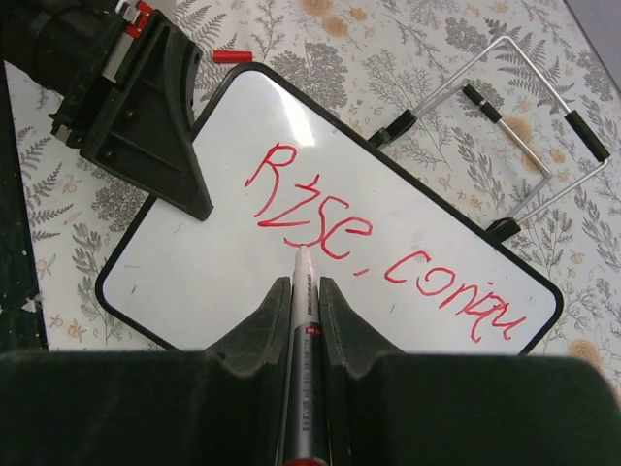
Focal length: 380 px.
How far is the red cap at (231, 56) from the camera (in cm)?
39.9
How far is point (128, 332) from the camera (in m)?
0.317
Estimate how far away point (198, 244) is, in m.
0.270
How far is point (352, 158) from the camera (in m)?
0.262
